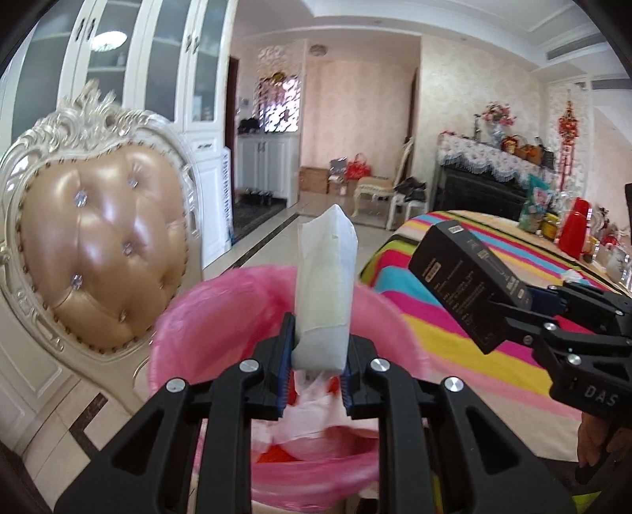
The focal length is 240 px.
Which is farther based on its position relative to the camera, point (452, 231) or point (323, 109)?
point (323, 109)

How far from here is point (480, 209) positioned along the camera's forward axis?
1985 mm

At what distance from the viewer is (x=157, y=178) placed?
417mm

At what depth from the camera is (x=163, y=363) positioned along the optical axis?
15.7 centimetres

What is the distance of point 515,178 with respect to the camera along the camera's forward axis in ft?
5.98

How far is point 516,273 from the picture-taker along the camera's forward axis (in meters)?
0.40

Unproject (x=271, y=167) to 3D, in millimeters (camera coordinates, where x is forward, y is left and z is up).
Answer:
(2982, 572, 1197)

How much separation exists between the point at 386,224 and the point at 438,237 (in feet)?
9.32

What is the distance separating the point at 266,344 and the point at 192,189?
576mm

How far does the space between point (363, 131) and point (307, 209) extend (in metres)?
1.77

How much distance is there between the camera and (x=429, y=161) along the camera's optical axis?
92.51 inches

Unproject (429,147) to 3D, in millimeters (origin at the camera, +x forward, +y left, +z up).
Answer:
(2294, -1274, 1254)

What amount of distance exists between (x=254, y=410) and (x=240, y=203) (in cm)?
333.1

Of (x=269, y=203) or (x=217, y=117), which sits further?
(x=269, y=203)

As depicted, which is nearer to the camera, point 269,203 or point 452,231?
point 452,231

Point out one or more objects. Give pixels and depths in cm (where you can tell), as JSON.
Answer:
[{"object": "bin", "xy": [189, 316], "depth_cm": 20.9}, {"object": "chair", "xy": [98, 245]}, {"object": "packet", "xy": [323, 288], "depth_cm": 10.0}]

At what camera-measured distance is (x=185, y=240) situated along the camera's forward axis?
21.21 inches

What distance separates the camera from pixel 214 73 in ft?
3.97
